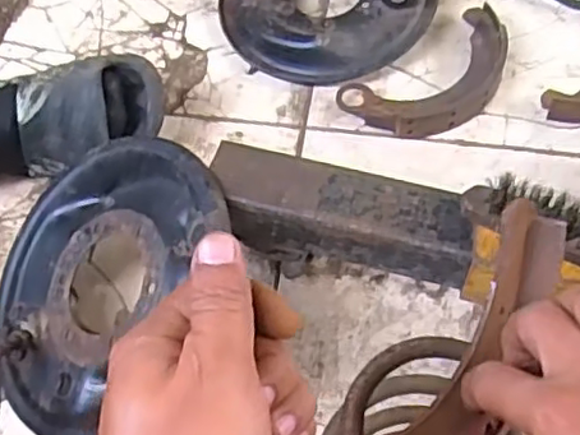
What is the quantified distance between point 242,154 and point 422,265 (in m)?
0.181

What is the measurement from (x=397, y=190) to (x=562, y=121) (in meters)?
0.301

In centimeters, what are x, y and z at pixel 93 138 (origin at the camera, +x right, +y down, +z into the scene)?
(-20.1, -8.1, 79.1)

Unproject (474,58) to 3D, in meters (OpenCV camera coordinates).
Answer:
(0.219, -0.190, 0.899)

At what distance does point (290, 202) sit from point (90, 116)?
0.865ft

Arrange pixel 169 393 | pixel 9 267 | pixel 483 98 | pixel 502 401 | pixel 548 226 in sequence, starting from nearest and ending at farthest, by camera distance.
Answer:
1. pixel 169 393
2. pixel 502 401
3. pixel 548 226
4. pixel 9 267
5. pixel 483 98

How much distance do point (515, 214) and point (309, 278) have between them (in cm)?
40.0

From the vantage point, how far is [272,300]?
0.297 meters

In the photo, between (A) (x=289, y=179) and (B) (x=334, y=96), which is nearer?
(A) (x=289, y=179)

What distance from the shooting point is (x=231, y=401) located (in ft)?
0.851

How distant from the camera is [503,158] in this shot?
33.43 inches

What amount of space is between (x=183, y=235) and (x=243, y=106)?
0.278 meters

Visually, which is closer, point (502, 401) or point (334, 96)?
point (502, 401)

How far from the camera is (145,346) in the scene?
0.275 meters

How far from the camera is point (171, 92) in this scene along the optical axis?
2.993ft

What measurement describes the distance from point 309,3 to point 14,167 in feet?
1.361

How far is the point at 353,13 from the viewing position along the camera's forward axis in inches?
36.35

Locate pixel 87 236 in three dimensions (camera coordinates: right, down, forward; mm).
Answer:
(-188, 18, 721)

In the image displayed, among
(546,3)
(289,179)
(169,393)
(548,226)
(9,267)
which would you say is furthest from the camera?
(546,3)

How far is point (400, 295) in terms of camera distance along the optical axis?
0.772 meters

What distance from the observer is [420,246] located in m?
0.621

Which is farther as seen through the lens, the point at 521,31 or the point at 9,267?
the point at 521,31

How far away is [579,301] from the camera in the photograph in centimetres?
33.8
